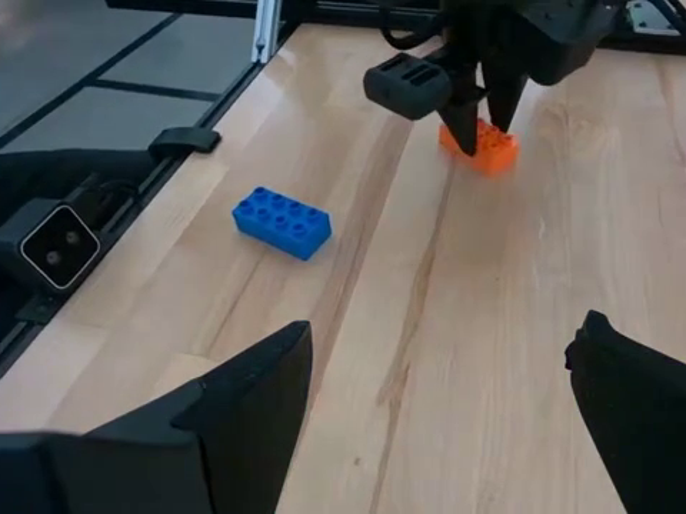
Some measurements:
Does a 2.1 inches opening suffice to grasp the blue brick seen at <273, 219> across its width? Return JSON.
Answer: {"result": true}
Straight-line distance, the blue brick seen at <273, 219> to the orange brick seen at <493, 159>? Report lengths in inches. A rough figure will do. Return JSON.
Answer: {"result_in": 7}
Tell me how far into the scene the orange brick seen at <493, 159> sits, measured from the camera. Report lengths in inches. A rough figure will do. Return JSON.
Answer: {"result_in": 14}
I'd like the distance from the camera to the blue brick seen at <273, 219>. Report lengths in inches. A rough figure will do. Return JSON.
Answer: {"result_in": 12}
